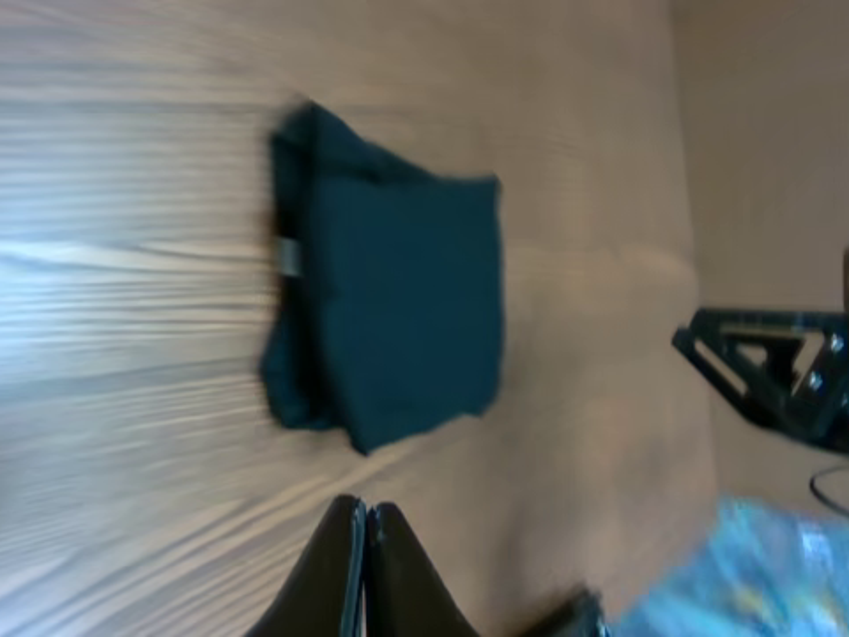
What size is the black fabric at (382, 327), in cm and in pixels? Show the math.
True span ≈ 21.5 cm
Opposite edges: (377, 447), (391, 154)
Span in the image = sqrt((391 - 377)^2 + (447 - 154)^2) = 293 px
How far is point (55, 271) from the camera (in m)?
0.300
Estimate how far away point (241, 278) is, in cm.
37.1
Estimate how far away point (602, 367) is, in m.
0.666
